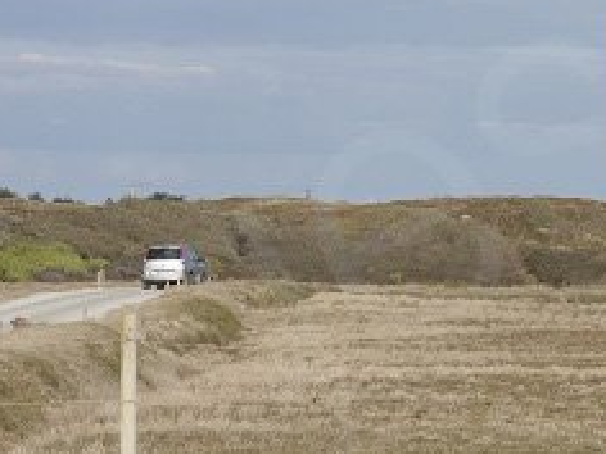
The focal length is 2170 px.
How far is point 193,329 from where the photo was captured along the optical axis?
48997 millimetres

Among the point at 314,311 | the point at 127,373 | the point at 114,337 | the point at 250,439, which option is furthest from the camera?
the point at 314,311

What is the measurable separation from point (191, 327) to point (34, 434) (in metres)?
22.2

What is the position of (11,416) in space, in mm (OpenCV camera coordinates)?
(-3790, 2472, 28247)

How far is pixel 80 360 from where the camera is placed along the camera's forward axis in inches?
1418

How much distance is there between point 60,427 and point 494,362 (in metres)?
15.9

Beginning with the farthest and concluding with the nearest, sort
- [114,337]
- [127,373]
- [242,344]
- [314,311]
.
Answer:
[314,311]
[242,344]
[114,337]
[127,373]

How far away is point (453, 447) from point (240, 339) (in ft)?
88.9

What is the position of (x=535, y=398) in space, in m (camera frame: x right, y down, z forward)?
(3.59, 2.66, 33.47)

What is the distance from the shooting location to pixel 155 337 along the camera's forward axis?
44.1m

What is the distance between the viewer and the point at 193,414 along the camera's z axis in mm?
29183

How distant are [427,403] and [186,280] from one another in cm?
4587

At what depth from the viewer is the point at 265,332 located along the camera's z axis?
5554 centimetres

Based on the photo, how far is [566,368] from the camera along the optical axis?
40545 millimetres

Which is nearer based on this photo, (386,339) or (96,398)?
(96,398)

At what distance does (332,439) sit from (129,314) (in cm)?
828

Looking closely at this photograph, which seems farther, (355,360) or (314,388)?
(355,360)

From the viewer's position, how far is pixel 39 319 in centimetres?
5042

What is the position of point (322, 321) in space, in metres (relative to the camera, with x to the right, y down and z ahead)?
(0.54, 2.64, 60.20)

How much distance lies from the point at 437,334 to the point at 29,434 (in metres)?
27.1

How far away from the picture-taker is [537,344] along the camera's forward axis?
162 feet

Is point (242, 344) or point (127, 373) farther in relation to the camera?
point (242, 344)

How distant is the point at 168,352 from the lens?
42654 mm
